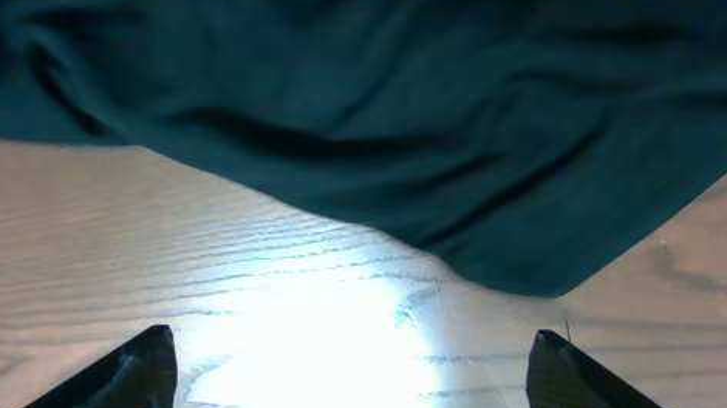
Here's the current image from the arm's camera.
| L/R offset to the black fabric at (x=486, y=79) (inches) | right by 3 |
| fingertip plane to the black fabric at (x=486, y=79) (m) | 0.21 |
